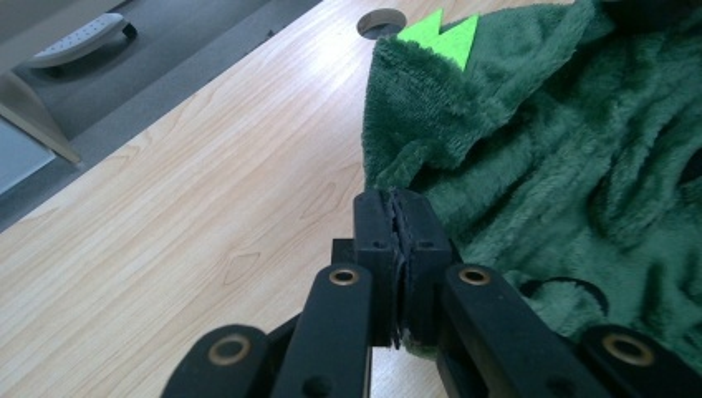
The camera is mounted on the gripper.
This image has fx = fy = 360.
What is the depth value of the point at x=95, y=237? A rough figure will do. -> Roughly 28 centimeters.
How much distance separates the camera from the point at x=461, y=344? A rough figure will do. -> Roughly 7 centimeters.
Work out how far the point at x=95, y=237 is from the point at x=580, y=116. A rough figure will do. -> Roughly 33 centimeters.
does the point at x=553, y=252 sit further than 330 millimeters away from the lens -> No.
